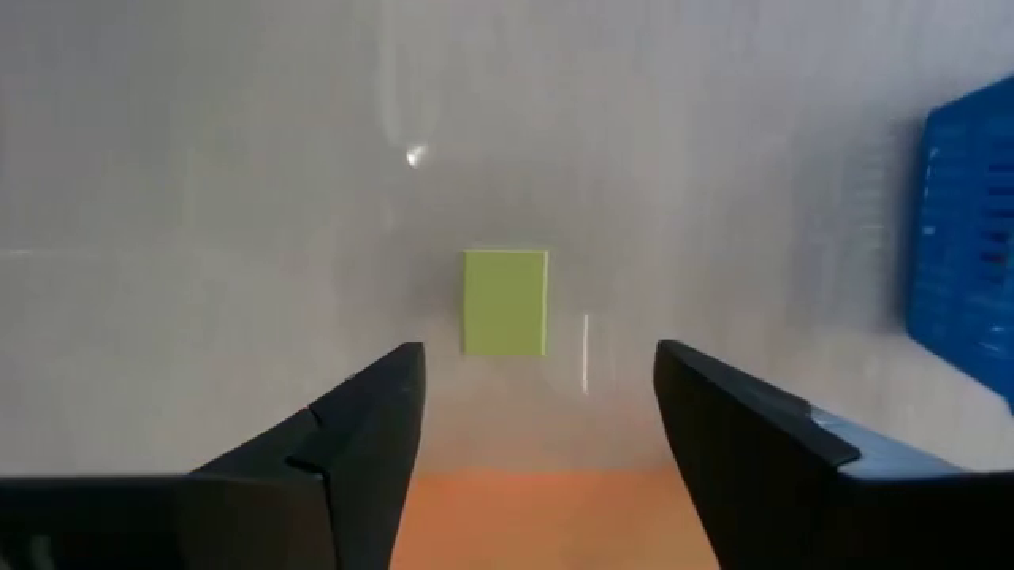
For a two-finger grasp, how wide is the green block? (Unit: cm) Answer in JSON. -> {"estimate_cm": 3.0}
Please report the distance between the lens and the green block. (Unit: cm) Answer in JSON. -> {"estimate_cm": 18.2}
